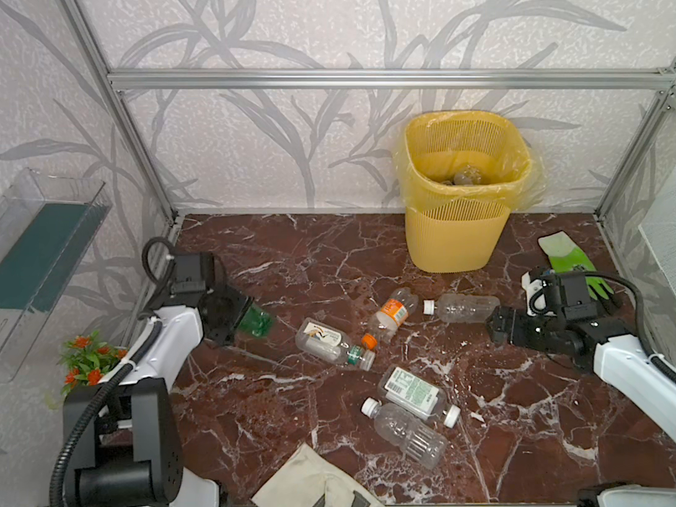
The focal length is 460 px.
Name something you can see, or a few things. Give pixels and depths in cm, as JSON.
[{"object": "yellow ribbed plastic bin", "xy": [466, 174], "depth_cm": 108.1}, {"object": "yellow bin liner bag", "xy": [442, 155], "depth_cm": 109.7}]
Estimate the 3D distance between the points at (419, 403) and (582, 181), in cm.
76.6
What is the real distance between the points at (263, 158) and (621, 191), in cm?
93.3
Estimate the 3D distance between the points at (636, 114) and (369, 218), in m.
0.685
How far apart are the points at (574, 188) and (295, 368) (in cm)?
87.0
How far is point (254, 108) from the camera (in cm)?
104.5
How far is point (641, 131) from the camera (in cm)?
107.9
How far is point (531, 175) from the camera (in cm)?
89.5
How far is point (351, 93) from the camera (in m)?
1.021
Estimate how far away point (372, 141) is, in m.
1.125
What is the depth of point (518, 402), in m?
0.906
